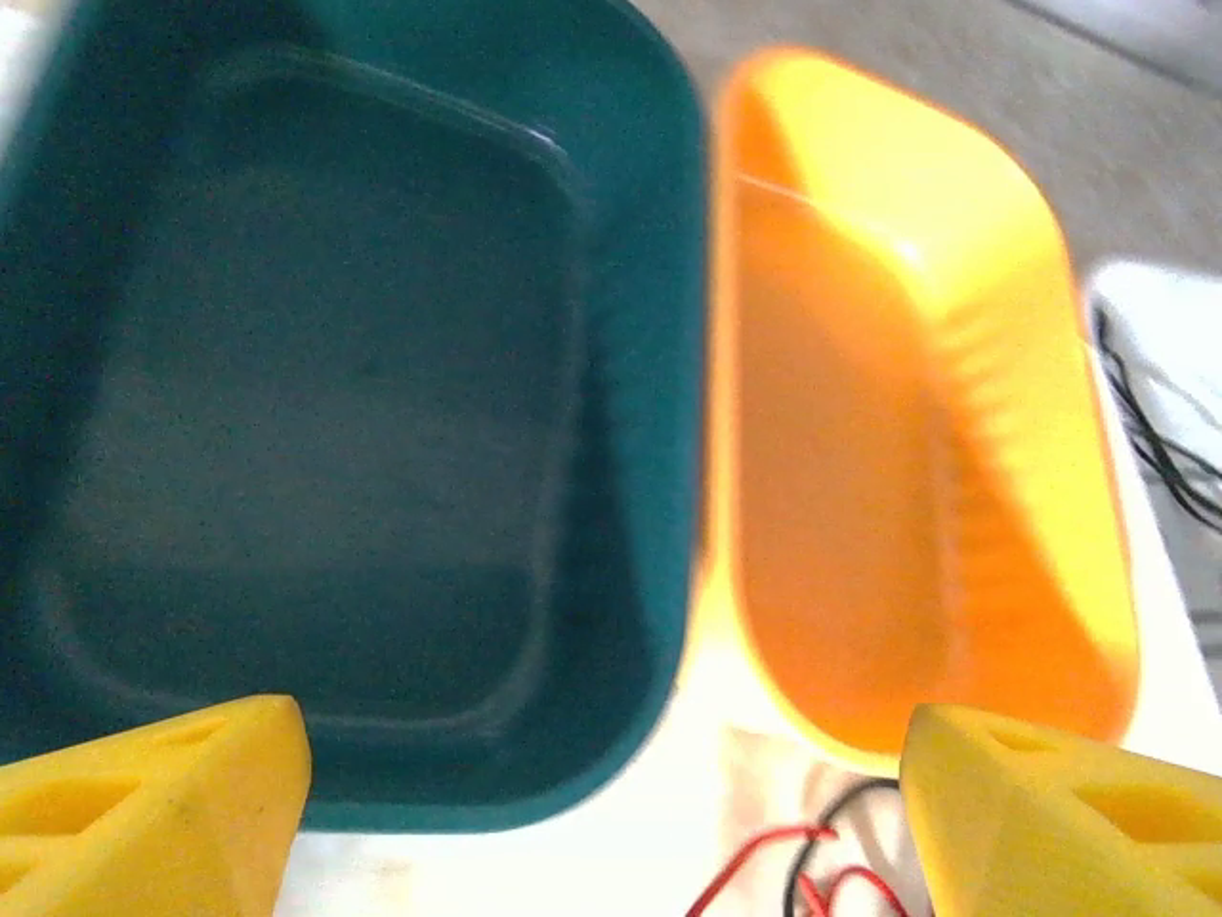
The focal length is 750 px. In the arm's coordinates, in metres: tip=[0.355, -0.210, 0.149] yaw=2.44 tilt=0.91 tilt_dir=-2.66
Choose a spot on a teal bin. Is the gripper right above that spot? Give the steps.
Teal bin: at (354, 262)
Going straight down, the gripper lands at: (395, 744)
Offset right in the picture: about -0.028 m
Offset up in the picture: about 0.146 m
Picture right, in the arm's axes = (cos(yaw), sin(yaw)) = (cos(2.44), sin(2.44)) = (-0.764, 0.645)
Picture up, in the arm's axes = (-sin(yaw), cos(yaw)) = (-0.645, -0.764)
Move = offset right * picture right + offset up * picture up = -0.028 * (-0.764, 0.645) + 0.146 * (-0.645, -0.764) = (-0.073, -0.130) m
Target = tip + move = (0.355, -0.210) + (-0.073, -0.130) = (0.282, -0.340) m
Length of the move = sqrt((-0.073)^2 + (-0.130)^2) = 0.149 m
Lined up (within 0.02 m)? 0.149 >= 0.02, so no
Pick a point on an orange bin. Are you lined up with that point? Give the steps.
Orange bin: at (913, 539)
Going straight down, the gripper lands at: (395, 744)
Offset right in the picture: about 0.197 m
Offset up in the picture: about 0.079 m
Picture right, in the arm's axes = (cos(yaw), sin(yaw)) = (cos(2.44), sin(2.44)) = (-0.764, 0.645)
Picture up, in the arm's axes = (-sin(yaw), cos(yaw)) = (-0.645, -0.764)
Move = offset right * picture right + offset up * picture up = 0.197 * (-0.764, 0.645) + 0.079 * (-0.645, -0.764) = (-0.201, 0.067) m
Target = tip + move = (0.355, -0.210) + (-0.201, 0.067) = (0.154, -0.143) m
Length of the move = sqrt((-0.201)^2 + 0.067^2) = 0.212 m
Lined up (within 0.02 m)? 0.212 >= 0.02, so no
